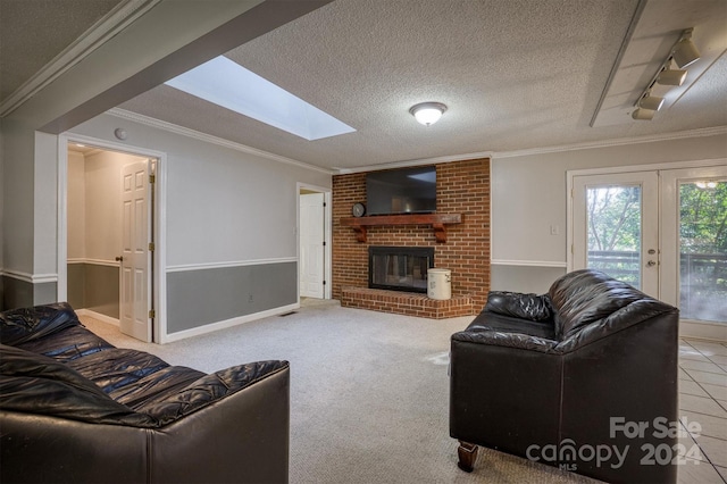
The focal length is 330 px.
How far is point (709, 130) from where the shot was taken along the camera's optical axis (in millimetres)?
3525

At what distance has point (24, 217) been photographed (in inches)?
105

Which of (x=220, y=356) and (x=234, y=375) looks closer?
(x=234, y=375)

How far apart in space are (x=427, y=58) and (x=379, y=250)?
142 inches

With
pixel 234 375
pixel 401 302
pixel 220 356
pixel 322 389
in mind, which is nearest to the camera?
pixel 234 375

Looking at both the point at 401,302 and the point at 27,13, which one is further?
the point at 401,302

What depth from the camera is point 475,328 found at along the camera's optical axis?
6.35 feet

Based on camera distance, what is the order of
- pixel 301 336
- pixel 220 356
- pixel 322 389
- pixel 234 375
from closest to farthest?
1. pixel 234 375
2. pixel 322 389
3. pixel 220 356
4. pixel 301 336

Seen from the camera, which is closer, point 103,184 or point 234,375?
point 234,375

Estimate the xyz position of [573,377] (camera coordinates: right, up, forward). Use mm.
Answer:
(875, -567, 1369)

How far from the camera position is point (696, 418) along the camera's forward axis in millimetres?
2066

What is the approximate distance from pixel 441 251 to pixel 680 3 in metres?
3.71

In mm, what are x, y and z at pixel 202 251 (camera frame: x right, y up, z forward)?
(-1868, -112, 3811)

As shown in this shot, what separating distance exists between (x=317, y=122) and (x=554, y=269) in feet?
11.7

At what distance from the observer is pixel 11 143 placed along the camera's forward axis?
2836 mm

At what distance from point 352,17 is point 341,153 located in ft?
9.38

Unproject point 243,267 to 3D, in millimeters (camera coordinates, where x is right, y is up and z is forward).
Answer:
(-1567, -334, 4289)

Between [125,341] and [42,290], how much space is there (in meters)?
1.15

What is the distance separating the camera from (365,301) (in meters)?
5.14

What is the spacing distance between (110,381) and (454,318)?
12.7ft

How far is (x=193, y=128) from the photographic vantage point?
140 inches

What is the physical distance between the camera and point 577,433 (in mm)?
1371

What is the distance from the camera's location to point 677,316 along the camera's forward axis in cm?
128
